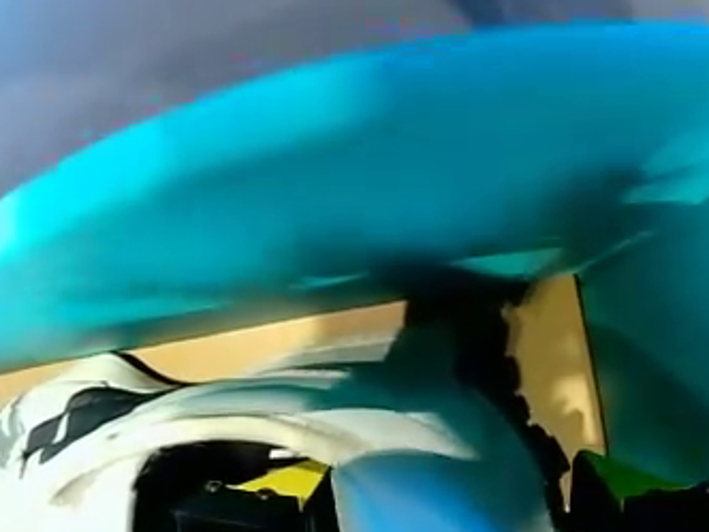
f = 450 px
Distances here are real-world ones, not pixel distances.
est. distance the spot at pixel (325, 165) to the spot at pixel (396, 342): 0.118 meters
closer to camera (the spot at pixel (368, 347) vs the spot at pixel (235, 16)): The spot at pixel (368, 347)
distance camera to the spot at pixel (396, 342): 0.163 meters
sensor-to-spot at pixel (562, 291) distance: 0.154 meters
the spot at pixel (122, 88) camera depth: 0.229 meters
depth at the spot at pixel (596, 441): 0.143 meters
the spot at pixel (325, 165) z-depth: 0.054 meters
